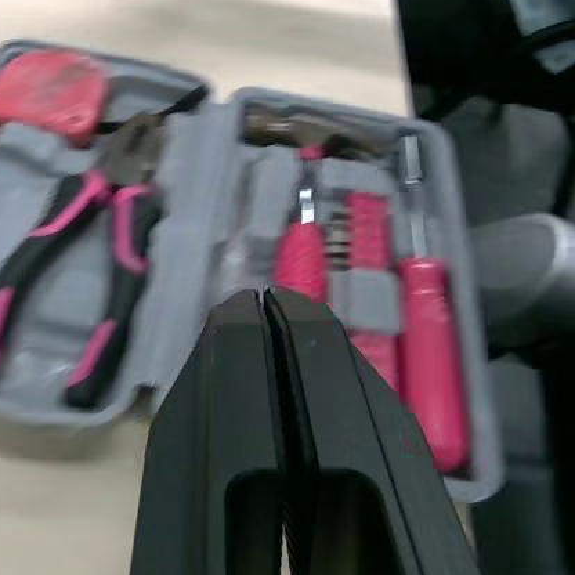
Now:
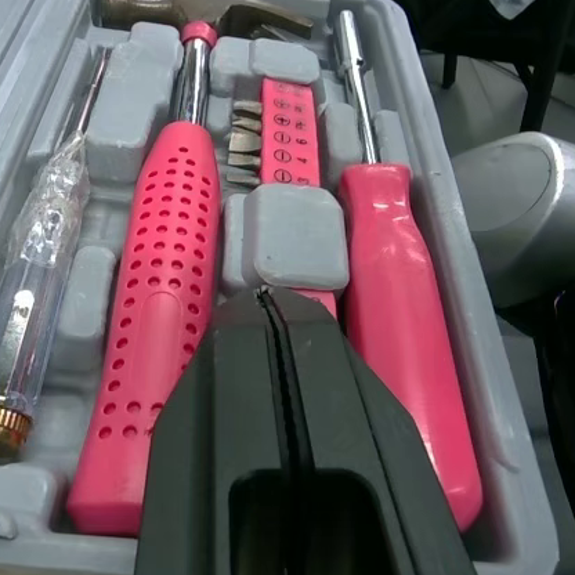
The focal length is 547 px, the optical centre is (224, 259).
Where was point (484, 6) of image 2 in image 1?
[531, 62]
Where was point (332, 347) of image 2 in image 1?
on the gripper
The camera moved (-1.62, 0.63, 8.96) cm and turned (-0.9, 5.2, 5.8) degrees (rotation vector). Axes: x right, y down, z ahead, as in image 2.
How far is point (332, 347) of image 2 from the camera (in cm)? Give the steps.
Match in image 1: it moves with the camera, so can't triangulate
Depth by eye ~ 7.3 cm
